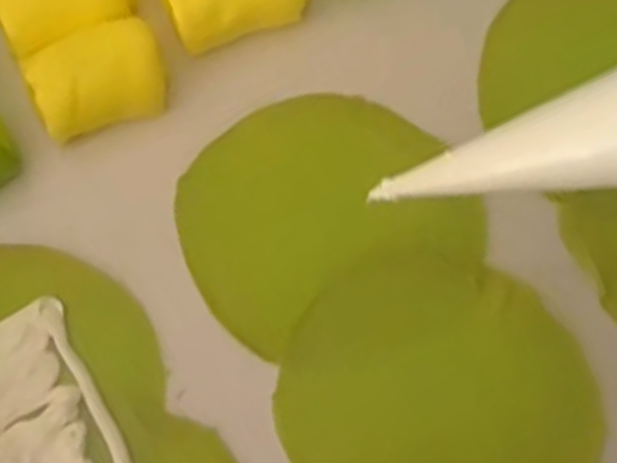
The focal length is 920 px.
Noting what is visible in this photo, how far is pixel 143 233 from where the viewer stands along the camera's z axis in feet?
2.137

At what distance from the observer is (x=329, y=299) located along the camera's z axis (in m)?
0.631

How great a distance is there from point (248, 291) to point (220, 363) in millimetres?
53

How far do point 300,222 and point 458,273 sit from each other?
115 millimetres

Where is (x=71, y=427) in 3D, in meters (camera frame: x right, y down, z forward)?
(-0.156, 0.129, 0.598)

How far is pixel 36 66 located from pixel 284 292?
24.0 cm

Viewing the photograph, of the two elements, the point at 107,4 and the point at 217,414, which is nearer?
the point at 217,414

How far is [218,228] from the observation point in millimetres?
650

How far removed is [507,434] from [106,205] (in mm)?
322

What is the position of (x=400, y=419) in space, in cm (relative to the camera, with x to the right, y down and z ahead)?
(6.0, 12.4, 61.1)

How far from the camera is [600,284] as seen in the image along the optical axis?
0.655m

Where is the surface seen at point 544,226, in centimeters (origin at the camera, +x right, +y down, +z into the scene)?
(16.5, -0.3, 65.5)

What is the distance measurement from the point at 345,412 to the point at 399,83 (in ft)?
0.938

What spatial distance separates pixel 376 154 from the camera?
2.189ft

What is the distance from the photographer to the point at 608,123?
0.466m

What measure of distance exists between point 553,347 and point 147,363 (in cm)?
27.4

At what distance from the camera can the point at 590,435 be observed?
0.605 metres

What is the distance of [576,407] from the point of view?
0.612 m

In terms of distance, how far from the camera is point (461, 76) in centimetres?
77.0
